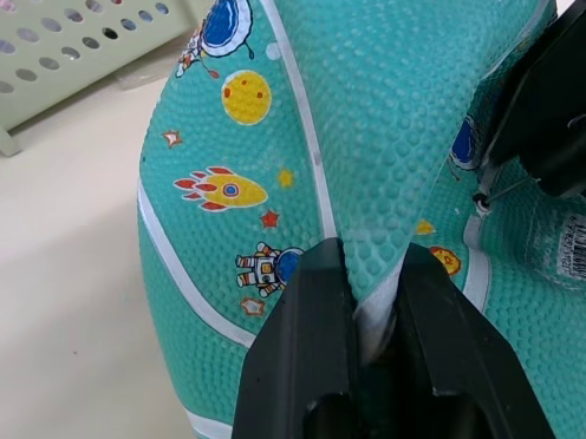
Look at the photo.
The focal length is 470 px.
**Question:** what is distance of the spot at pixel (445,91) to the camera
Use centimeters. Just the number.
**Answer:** 7.7

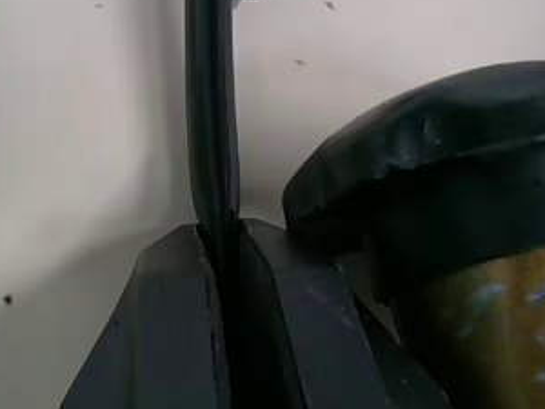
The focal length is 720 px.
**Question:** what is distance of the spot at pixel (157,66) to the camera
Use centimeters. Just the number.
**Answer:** 11.2

